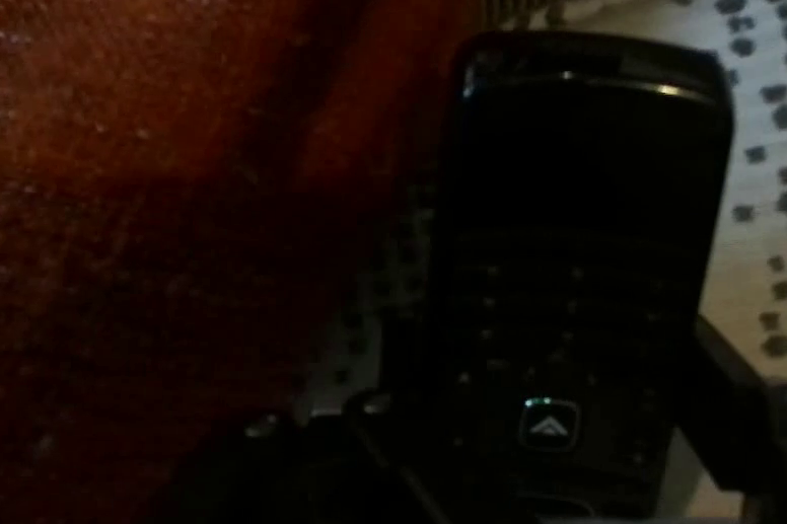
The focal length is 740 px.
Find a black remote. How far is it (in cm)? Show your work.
Pixel: (592, 122)
Endpoints: (432, 250), (699, 296)
Apparent span = √((699 - 432)² + (296 - 250)²) = 271 px
Real span ≈ 5.4 cm
Depth = focal length × real span / apparent span = 740 × 5.4 / 271 = 14.7 cm
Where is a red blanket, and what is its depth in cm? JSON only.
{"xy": [92, 89], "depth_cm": 14.2}
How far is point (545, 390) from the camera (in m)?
0.155
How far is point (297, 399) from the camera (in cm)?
18.8
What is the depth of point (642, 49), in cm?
14.2
